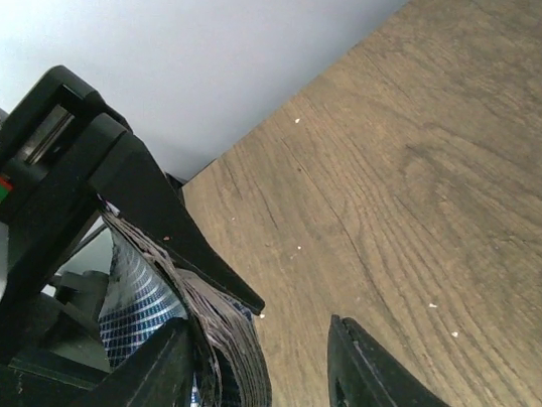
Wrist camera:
The camera sees pixel (x=177, y=164) at a depth of 68 cm.
The distance between the lens and pixel (x=539, y=254) is 28 cm.
Pixel (x=186, y=304) appears at a camera distance of 9 cm.
From the viewpoint of this photo, pixel (x=402, y=44) is 48 cm away.
Seen from the camera, of pixel (x=216, y=388) and pixel (x=497, y=314) the further one is pixel (x=497, y=314).
From the lens, pixel (x=427, y=375) is about 29 cm away.
The vector from pixel (x=497, y=314) to pixel (x=539, y=254) has a length of 5 cm.
